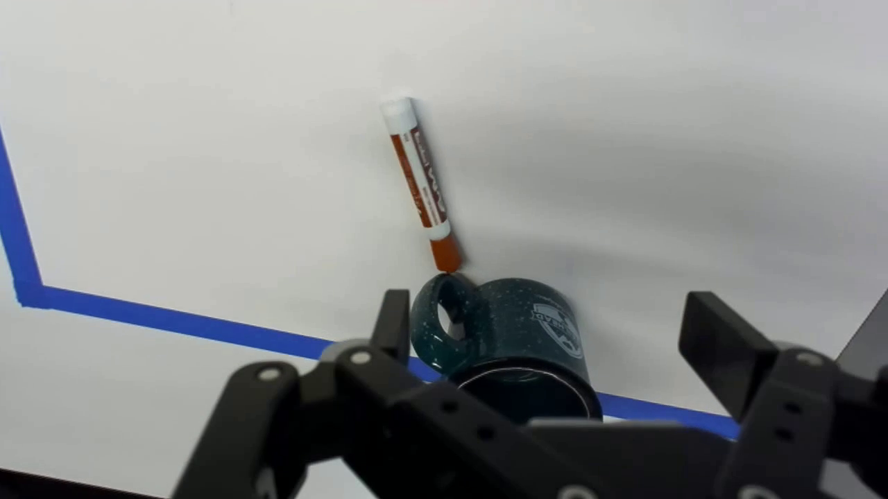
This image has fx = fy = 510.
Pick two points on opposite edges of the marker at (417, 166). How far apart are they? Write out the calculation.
True span ≈ 12.1 cm
Edge pixels: (394, 99), (454, 271)
Apparent span = √((454 − 394)² + (271 − 99)²) = 182 px
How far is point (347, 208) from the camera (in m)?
0.35
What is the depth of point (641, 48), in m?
0.28
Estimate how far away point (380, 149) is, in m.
0.33
